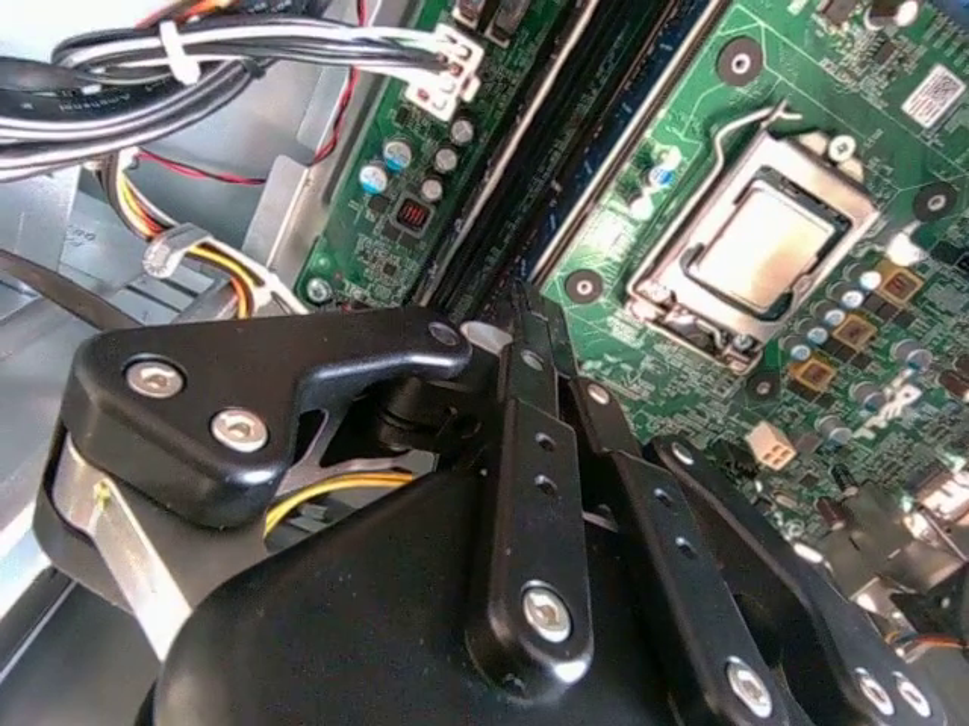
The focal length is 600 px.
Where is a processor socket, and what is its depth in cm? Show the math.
Position in the image: (765, 250)
Endpoints: (674, 337), (825, 159)
Span in pixels = sqrt((825 - 674)**2 + (337 - 159)**2) = 233 px
True span ~ 6.7 cm
Depth = focal length * true span / span in pixels = 600 * 6.7 / 233 = 17.3 cm
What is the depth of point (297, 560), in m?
0.065
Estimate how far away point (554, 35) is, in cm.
15.6
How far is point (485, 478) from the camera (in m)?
0.089
